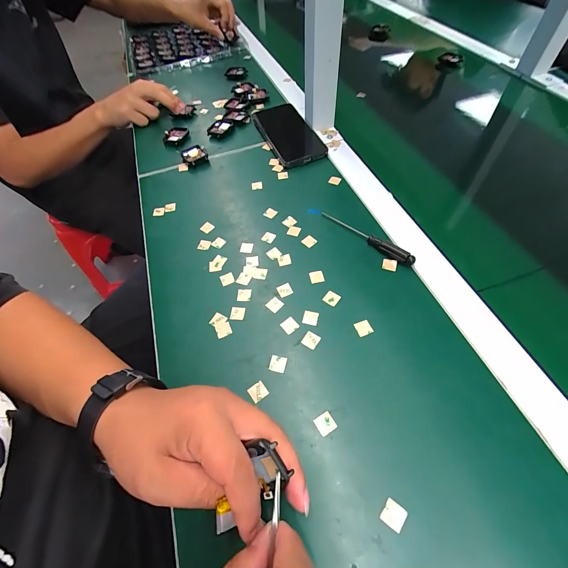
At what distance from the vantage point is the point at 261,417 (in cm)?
21.2

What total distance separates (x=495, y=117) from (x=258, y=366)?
2.484 ft

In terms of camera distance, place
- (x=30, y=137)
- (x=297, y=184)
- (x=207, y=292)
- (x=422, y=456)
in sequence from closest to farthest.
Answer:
(x=422, y=456) < (x=207, y=292) < (x=297, y=184) < (x=30, y=137)

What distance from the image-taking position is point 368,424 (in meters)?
0.254

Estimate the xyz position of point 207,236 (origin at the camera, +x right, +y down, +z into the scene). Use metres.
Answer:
(-0.103, -0.063, 0.393)

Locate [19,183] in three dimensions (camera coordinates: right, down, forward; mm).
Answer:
(-569, -215, 629)

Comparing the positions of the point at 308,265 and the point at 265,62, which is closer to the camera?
the point at 308,265

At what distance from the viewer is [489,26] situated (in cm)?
98.7

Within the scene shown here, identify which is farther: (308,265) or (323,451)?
(308,265)

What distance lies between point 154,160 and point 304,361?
43.3 cm

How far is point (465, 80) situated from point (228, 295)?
1.457m

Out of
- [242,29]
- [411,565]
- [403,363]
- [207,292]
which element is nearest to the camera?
[411,565]

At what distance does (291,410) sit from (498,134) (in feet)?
2.490

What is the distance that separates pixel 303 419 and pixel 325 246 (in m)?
0.204

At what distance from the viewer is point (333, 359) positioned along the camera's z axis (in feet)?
0.947

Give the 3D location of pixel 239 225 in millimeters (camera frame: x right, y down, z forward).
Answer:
(-61, -80, 400)

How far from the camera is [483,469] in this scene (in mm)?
233

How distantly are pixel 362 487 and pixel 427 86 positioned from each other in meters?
1.616

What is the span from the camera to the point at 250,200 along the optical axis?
0.431 metres

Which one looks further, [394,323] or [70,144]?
[70,144]

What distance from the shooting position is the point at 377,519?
0.715 feet

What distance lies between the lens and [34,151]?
63.3cm

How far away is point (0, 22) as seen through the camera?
62.5cm
